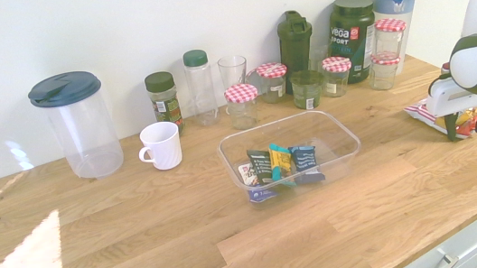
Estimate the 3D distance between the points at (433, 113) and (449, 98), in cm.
4.1
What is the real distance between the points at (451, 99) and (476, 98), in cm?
5.7
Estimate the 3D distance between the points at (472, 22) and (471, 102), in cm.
18.1
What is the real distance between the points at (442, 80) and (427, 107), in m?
0.068
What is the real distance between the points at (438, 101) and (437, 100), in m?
0.003
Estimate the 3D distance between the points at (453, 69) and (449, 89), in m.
0.137
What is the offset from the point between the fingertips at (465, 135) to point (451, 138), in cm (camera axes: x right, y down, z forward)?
-4.2, 0.7, -1.7
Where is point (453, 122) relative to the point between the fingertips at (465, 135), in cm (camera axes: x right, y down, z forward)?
-5.5, -2.8, -5.0
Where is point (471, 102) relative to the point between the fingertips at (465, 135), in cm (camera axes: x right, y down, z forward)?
-3.9, -6.7, -9.0
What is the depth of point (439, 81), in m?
0.709
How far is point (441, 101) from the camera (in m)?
0.724
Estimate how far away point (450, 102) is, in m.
0.729
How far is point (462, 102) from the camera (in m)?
0.734
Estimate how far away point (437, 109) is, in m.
0.737
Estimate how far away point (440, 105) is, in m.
0.730
